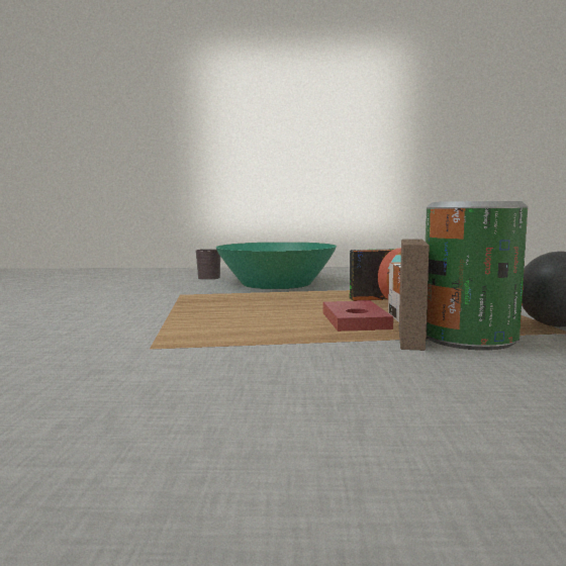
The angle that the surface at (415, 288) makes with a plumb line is 0 deg.
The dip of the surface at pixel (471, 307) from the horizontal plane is 90 deg.
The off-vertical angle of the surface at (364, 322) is 2 deg.
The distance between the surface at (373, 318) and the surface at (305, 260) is 21 cm.
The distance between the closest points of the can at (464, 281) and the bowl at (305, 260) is 22 cm.
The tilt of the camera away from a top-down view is 81 deg.
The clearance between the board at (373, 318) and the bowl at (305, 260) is 13 cm.
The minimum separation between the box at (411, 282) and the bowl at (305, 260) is 21 cm.
